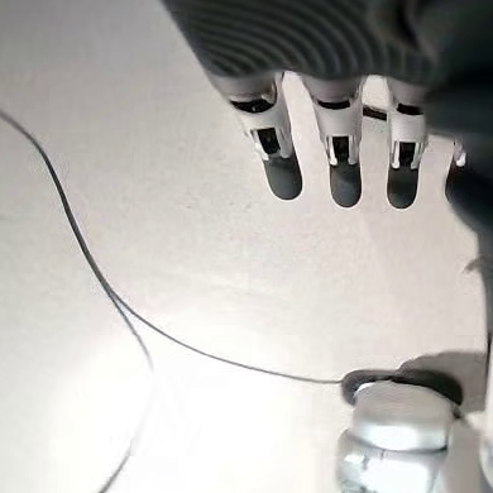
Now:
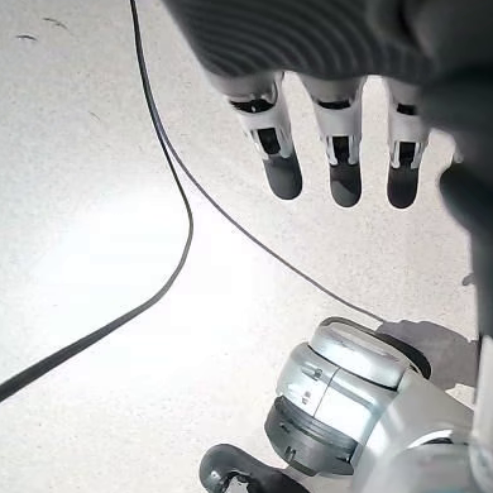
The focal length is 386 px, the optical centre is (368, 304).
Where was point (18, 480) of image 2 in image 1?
out of view
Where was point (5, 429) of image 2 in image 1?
out of view
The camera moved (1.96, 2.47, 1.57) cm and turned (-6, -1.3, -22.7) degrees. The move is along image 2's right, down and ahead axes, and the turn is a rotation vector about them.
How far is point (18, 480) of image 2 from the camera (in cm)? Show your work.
In image 1: out of view, so can't triangulate
Depth by eye ≈ 56.6 cm
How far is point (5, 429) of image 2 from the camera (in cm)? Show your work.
In image 1: out of view, so can't triangulate
Depth by eye ≈ 57.2 cm
